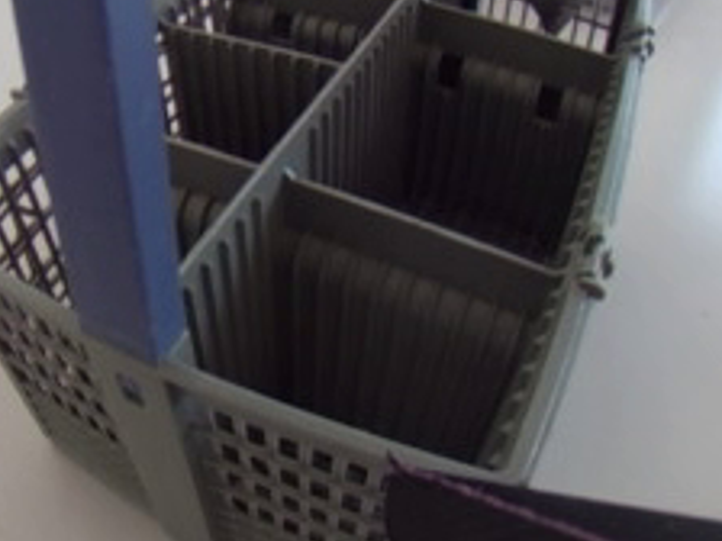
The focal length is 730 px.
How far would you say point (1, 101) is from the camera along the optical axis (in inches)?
14.63

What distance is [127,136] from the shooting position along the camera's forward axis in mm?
95

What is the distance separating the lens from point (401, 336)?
17.1cm

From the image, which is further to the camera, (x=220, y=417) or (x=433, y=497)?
(x=220, y=417)

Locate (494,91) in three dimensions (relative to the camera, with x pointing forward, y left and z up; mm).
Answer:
(251, -49, 62)

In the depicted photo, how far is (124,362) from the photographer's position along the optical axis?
12.9cm

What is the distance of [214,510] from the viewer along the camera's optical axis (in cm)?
17.9

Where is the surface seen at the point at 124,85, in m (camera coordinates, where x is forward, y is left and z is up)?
(0.092, 0.031, 0.025)

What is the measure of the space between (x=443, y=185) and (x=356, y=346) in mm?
101

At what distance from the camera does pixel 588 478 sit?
0.245 metres

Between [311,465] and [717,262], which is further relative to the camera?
[717,262]

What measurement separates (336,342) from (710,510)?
0.164m

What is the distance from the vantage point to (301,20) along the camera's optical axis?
25.9cm

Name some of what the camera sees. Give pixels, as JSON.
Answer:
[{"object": "basket", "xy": [372, 349]}]

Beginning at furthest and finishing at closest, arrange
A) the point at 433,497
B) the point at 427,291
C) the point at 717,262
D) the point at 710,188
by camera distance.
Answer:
1. the point at 710,188
2. the point at 717,262
3. the point at 427,291
4. the point at 433,497

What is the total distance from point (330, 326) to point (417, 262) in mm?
30

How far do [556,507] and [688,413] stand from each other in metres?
0.221

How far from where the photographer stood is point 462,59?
254 millimetres
